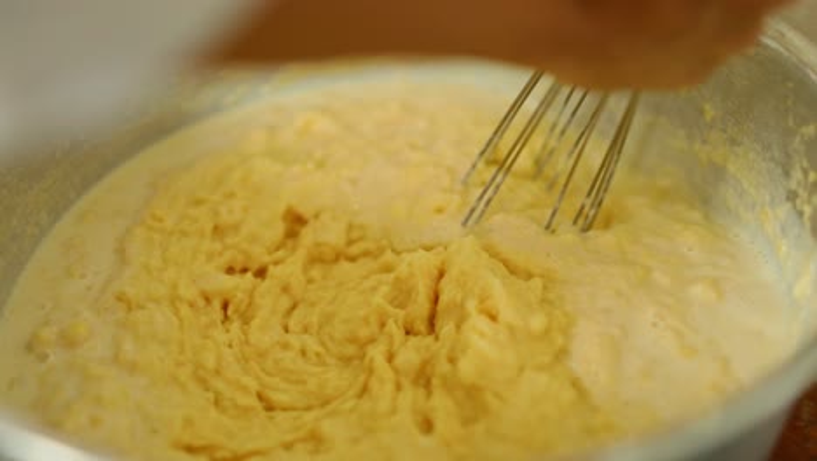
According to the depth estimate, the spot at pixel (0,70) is 29.6 cm from the camera.
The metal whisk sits 47.7 cm from the camera.
